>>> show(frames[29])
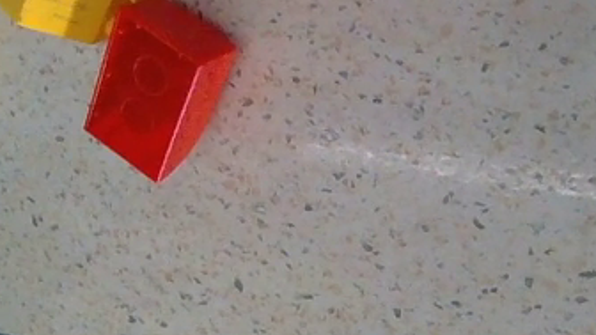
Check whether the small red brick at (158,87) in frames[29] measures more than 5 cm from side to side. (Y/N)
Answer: N.
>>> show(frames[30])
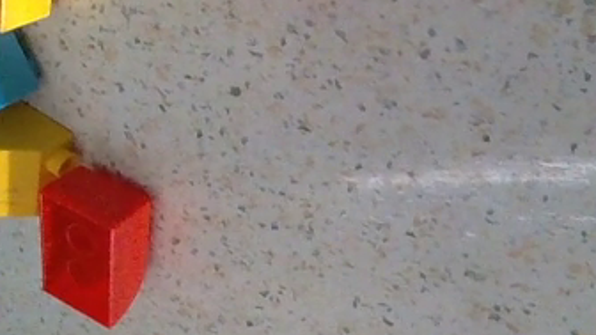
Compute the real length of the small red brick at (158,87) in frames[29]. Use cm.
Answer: It's 5.2 cm long.
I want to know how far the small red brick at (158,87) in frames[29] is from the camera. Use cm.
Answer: Somewhere near 20.8 cm.
